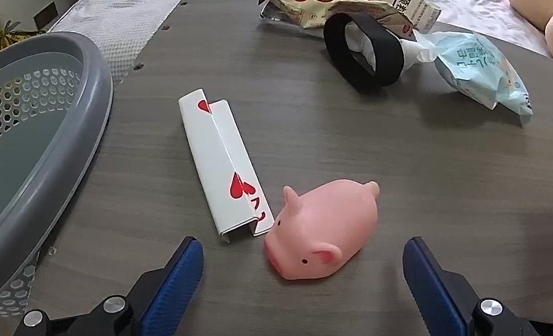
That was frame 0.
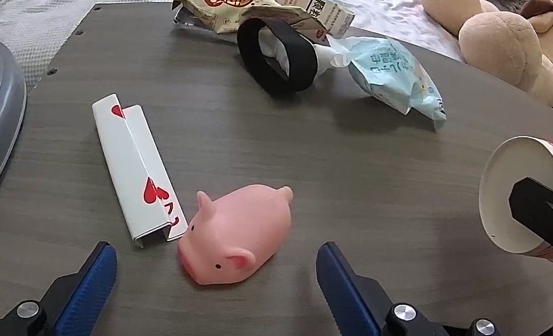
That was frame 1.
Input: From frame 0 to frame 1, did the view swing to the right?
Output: yes
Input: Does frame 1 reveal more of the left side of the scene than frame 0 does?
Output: no
